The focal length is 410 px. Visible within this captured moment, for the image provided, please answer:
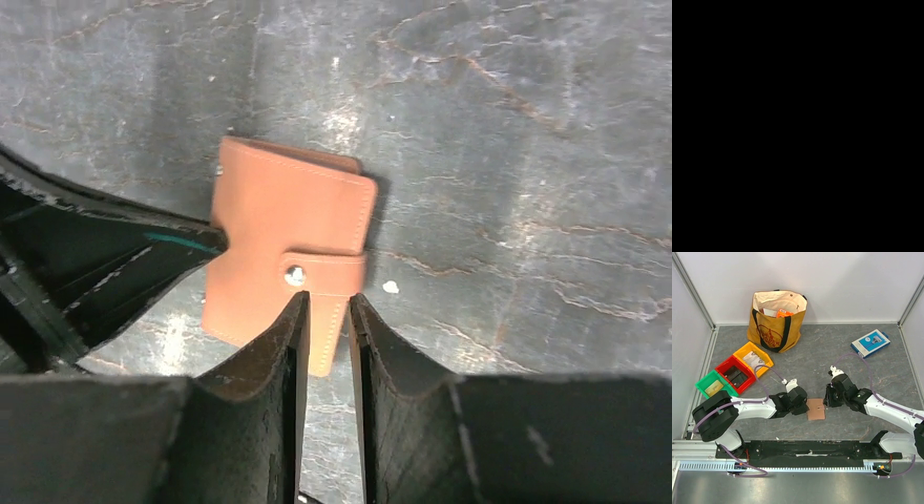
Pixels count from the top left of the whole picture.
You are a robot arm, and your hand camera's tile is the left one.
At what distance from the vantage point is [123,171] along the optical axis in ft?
0.778

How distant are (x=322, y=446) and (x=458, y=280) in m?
0.130

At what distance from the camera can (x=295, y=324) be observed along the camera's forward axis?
4.36 inches

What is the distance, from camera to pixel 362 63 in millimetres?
177

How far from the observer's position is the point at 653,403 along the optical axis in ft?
0.108

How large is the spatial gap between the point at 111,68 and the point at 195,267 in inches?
4.78

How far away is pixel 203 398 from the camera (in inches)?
1.40

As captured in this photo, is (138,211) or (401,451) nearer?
(401,451)

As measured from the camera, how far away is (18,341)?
147mm

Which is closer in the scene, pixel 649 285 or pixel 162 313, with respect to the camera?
pixel 649 285

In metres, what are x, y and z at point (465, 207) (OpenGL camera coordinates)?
(0.057, 0.020, -0.178)

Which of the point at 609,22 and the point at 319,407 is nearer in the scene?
the point at 609,22

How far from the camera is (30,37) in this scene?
0.773 ft

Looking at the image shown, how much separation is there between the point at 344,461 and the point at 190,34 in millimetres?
243

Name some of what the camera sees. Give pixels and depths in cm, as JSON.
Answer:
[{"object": "leather strap", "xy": [327, 331], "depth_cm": 20.1}]

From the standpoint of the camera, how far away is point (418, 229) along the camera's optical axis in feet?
0.614

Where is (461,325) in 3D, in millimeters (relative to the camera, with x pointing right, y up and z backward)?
(59, -34, -192)

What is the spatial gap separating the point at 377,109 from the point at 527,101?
6.0cm
